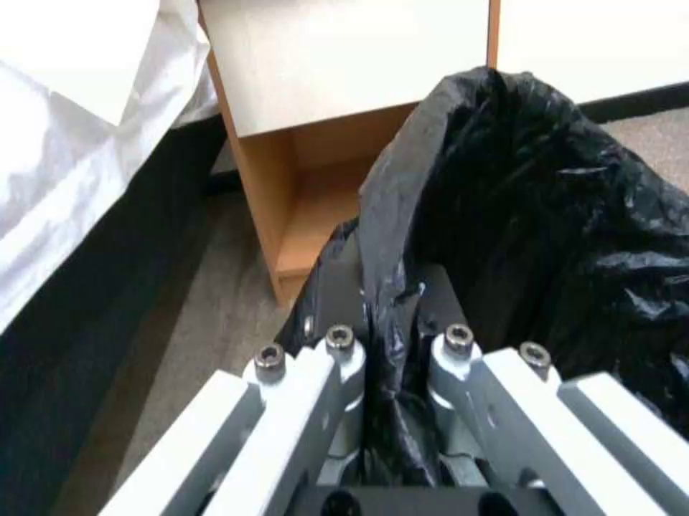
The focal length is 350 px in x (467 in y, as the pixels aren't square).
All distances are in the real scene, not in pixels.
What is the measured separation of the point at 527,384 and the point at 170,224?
552mm

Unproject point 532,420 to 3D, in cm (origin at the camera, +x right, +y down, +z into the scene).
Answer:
(3.7, 2.4, 6.7)

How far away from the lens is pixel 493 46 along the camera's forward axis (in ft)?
1.50

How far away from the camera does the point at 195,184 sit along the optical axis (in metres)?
0.62

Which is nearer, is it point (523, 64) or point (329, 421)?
point (329, 421)

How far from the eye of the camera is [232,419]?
7.5cm

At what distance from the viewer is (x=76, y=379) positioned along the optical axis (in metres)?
0.36

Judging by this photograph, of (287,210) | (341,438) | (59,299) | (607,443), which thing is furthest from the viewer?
(287,210)

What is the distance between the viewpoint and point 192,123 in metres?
0.61

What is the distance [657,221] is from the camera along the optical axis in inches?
7.04

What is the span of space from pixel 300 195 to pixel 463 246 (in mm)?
663

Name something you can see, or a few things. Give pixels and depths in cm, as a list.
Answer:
- black bag [545, 207]: 19.0 cm

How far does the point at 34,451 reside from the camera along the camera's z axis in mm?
310

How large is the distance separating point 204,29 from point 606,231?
47.8 cm

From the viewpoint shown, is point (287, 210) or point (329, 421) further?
point (287, 210)

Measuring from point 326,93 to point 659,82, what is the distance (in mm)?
858

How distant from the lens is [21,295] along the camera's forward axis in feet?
0.87

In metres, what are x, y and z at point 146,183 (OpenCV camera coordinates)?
(-0.268, -0.074, 0.475)
